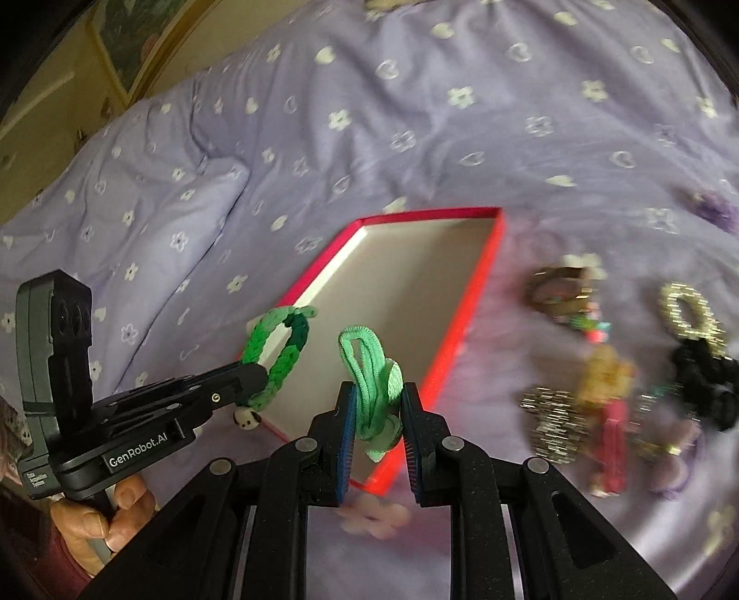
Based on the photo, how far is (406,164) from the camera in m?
0.434

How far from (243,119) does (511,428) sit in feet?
2.655

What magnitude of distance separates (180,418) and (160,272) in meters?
0.590

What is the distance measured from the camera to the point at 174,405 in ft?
0.355

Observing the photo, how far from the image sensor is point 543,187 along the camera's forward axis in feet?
0.909

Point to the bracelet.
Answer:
(277, 351)

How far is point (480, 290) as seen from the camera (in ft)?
0.754

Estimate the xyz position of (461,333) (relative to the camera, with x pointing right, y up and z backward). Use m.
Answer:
(0.063, -0.013, -0.202)

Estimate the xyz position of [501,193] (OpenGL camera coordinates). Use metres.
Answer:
(0.157, 0.153, -0.305)

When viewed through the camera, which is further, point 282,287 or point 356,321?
point 282,287

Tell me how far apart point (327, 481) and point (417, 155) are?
0.492 meters

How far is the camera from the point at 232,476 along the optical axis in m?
0.062

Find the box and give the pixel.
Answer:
(415, 296)

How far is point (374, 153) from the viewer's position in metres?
0.461

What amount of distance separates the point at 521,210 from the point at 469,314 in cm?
16.3

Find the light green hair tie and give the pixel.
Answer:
(370,369)

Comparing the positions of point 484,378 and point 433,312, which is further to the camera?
point 433,312

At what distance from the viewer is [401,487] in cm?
15.4

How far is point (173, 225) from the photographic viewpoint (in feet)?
1.735
